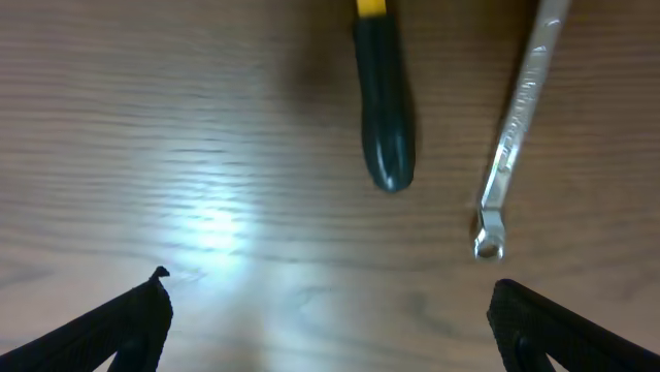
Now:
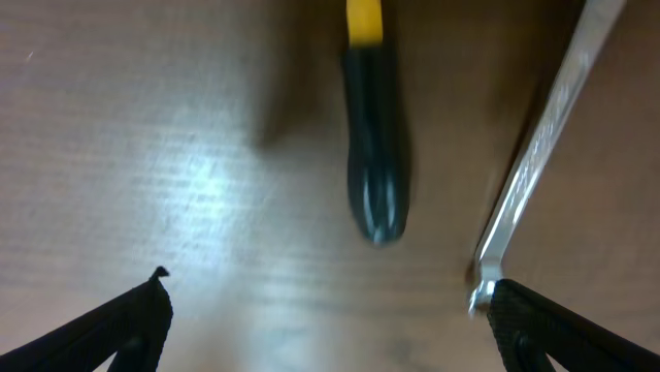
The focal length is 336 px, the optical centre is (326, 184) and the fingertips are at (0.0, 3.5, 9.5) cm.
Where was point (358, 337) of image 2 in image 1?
[376, 293]
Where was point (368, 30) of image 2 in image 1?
[374, 3]
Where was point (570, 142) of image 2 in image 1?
[551, 97]
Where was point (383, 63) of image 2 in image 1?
[386, 37]
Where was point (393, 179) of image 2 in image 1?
[401, 134]
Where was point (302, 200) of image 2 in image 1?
[322, 161]
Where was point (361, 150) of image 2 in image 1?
[372, 108]
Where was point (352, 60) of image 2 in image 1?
[362, 30]
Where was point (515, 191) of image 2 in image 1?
[506, 143]
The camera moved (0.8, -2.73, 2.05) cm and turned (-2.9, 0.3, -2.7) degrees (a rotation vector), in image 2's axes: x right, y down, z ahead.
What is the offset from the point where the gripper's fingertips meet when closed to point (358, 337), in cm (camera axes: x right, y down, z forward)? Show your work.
Match in image 1: (376, 293)
Lens distortion: small
Corrected for the turn = (376, 293) rotated by (2.9, -0.3, 2.7) degrees = (369, 277)
Disparity in y = 277 - 337 = -60 px
Pixels from centre = 277 - 184 = 93 px
Depth = (focal length * move down - pixels from centre * move ahead) / disparity = (336 * (-2.73) - 93 * 2.05) / (-60) = (-917.28 - 190.65) / (-60) = -1107.93 / (-60) = 18.5 cm
Right of the camera = (x - centre x) * depth / focal length = (358 - 326) * 18.5 / 336 = 1.8 cm
Down from the camera = (y - centre y) * depth / focal length = (337 - 184) * 18.5 / 336 = 8.4 cm
Offset = (right, down, depth) - fingertips = (1.8, 8.4, 18.5) - (0.0, 3.5, 9.5) = (1.8, 4.9, 9.0) cm
Would the fingertips close on that exact spot? no
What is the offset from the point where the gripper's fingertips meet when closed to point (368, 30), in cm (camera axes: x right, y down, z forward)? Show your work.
Match in image 1: (374, 3)
Lens distortion: small
Corrected for the turn = (374, 3) rotated by (2.9, -0.3, 2.7) degrees = (383, -17)
Disparity in y = -17 - 30 = -47 px
Pixels from centre = -17 - 184 = -201 px
Depth = (focal length * move down - pixels from centre * move ahead) / disparity = (336 * (-2.73) - (-201) * 2.05) / (-47) = (-917.28 - (-412.05)) / (-47) = -505.23 / (-47) = 10.7 cm
Right of the camera = (x - centre x) * depth / focal length = (368 - 326) * 10.7 / 336 = 1.3 cm
Down from the camera = (y - centre y) * depth / focal length = (30 - 184) * 10.7 / 336 = -4.9 cm
Offset = (right, down, depth) - fingertips = (1.3, -4.9, 10.7) - (0.0, 3.5, 9.5) = (1.3, -8.4, 1.2) cm
Would the fingertips close on that exact spot? no
